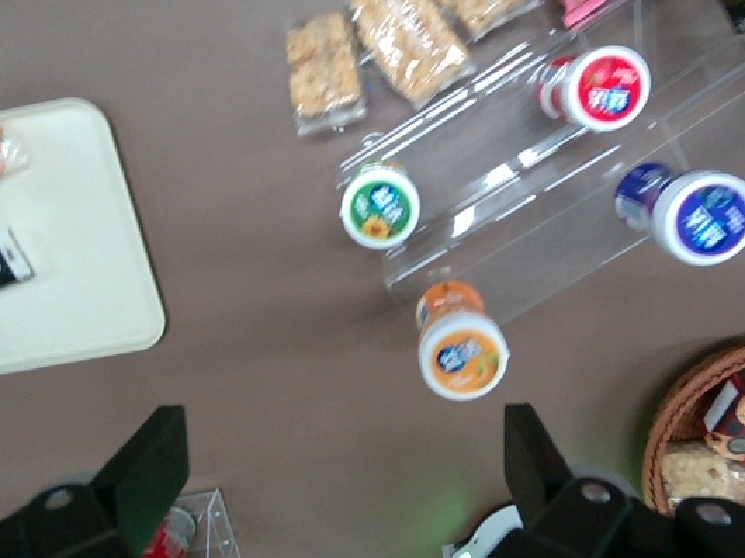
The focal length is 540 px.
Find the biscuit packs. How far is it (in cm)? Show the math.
Pixel: (406, 20)
Opposite edges: (376, 59), (440, 15)
Size in pixels = sqrt((440 - 376)^2 + (59 - 15)^2) = 78 px
Real size: about 6.8 cm
Depth = focal length * real size / size in pixels = 540 * 6.8 / 78 = 47.1 cm
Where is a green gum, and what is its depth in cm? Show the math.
Pixel: (381, 208)
Opposite edges: (379, 166), (379, 249)
Size in pixels = 249 - 166 = 83 px
Real size: about 5.9 cm
Depth = focal length * real size / size in pixels = 540 * 5.9 / 83 = 38.4 cm
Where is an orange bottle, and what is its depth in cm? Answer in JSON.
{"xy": [460, 350], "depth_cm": 34.1}
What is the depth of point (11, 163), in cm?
54.5
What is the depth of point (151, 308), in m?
0.58
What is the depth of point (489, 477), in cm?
62.4
